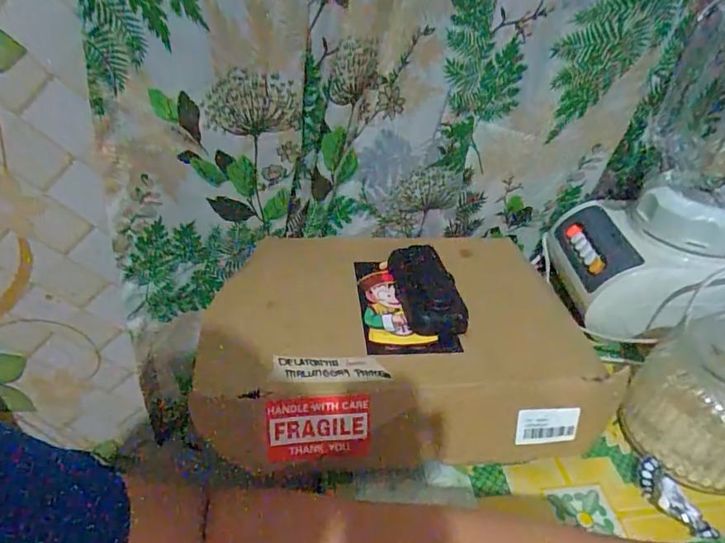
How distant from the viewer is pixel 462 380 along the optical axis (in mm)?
370

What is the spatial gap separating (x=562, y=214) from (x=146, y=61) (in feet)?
1.507

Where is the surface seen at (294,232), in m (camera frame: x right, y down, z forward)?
(-0.070, -0.040, 0.502)

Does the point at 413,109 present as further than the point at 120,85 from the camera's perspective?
Yes

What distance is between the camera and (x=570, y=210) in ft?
1.877

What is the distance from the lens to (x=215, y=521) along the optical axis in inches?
12.75

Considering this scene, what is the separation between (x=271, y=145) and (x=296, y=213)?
3.55 inches

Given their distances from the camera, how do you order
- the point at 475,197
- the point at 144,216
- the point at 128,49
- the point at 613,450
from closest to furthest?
1. the point at 128,49
2. the point at 613,450
3. the point at 144,216
4. the point at 475,197

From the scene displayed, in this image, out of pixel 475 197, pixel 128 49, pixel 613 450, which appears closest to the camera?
pixel 128 49

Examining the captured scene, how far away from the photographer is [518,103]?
47.3 cm

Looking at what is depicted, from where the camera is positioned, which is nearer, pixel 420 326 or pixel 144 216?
pixel 420 326

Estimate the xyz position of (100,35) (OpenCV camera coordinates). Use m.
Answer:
(-0.201, -0.181, 0.372)

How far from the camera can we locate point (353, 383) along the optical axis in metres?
0.361

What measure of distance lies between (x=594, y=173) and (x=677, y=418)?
273 millimetres

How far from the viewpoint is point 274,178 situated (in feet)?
1.442

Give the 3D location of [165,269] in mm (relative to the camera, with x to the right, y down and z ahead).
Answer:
(-210, -2, 519)

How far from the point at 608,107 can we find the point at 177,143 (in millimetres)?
402

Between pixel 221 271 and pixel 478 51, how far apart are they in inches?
13.24

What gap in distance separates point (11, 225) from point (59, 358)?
0.618 ft

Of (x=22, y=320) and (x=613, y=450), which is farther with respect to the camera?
(x=22, y=320)

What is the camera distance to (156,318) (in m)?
0.548

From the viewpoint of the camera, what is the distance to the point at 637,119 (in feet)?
1.642

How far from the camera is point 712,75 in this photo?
0.481 metres
